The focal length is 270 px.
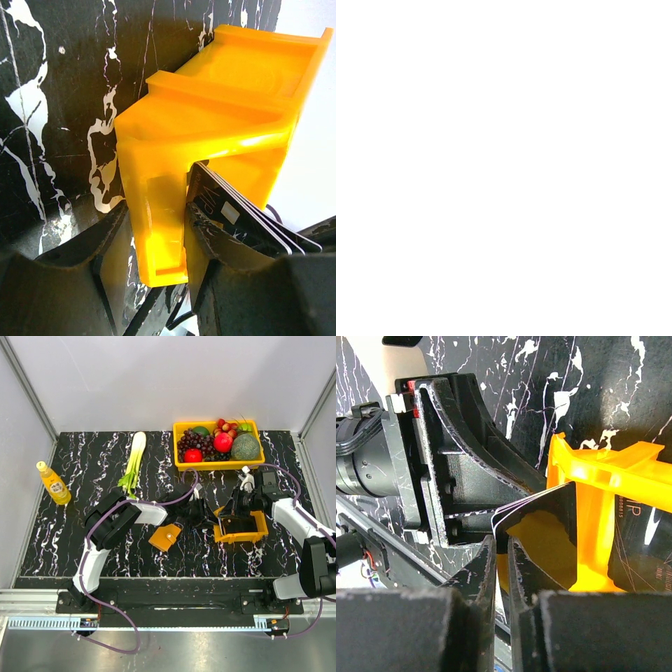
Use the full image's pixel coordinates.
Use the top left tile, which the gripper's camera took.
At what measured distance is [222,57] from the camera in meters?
0.178

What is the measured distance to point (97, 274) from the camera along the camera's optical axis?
0.066 meters

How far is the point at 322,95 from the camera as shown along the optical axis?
503mm

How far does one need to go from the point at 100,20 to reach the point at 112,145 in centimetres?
5.8

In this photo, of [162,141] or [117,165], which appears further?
[117,165]

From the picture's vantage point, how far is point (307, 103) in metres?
0.526

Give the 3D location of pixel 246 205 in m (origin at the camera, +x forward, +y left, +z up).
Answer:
(0.115, -0.033, -0.016)

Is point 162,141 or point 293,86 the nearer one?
point 162,141

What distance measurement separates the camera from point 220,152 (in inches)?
4.20

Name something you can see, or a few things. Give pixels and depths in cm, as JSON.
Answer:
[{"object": "cards", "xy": [243, 216], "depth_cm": 11.7}]

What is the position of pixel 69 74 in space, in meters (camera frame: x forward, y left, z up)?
(0.101, 0.037, 0.035)

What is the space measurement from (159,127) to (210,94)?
1.16 inches

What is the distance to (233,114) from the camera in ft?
0.404

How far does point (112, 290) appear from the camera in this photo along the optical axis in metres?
0.087

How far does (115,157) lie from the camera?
148 mm

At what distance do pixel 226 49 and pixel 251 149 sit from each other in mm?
108

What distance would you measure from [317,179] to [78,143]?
0.617 metres

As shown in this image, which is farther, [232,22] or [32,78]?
[232,22]
